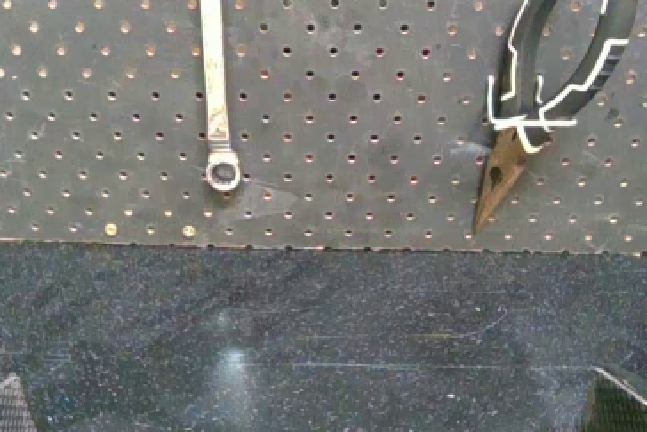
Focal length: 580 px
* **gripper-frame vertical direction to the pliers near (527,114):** down
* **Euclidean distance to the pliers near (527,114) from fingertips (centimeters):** 28.4
